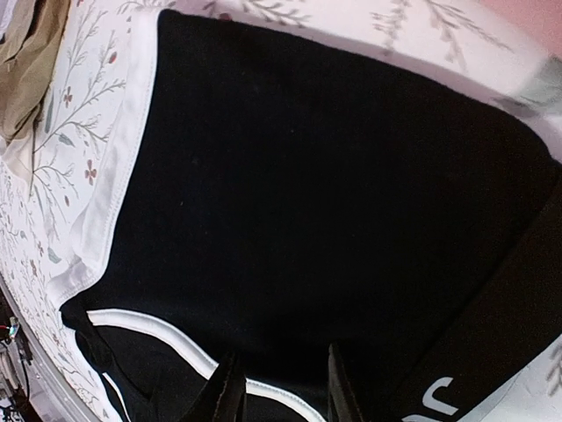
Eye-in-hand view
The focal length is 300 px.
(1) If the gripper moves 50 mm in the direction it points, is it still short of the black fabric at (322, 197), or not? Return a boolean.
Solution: false
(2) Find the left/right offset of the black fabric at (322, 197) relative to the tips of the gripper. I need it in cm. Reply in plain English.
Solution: The arm's lateral step to align the jaws with the black fabric at (322, 197) is 1.1 cm to the right.
